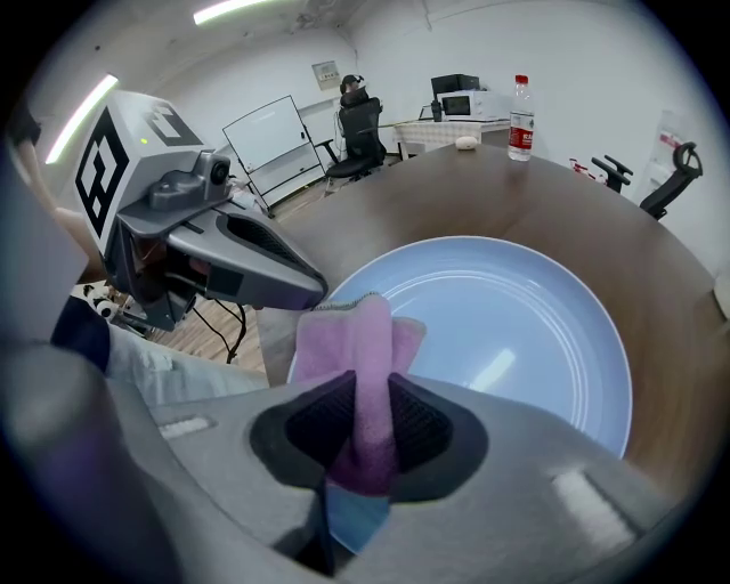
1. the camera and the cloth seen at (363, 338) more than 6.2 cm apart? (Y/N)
Y
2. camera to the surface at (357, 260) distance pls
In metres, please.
Roughly 0.226 m from the viewpoint.
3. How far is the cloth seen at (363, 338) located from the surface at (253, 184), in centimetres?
Around 371.1 cm, point to point.
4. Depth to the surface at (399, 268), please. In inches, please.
The depth is 6.5 in.
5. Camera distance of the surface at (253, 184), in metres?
Depth: 2.522 m.
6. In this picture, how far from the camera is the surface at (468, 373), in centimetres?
Its depth is about 11.5 cm.
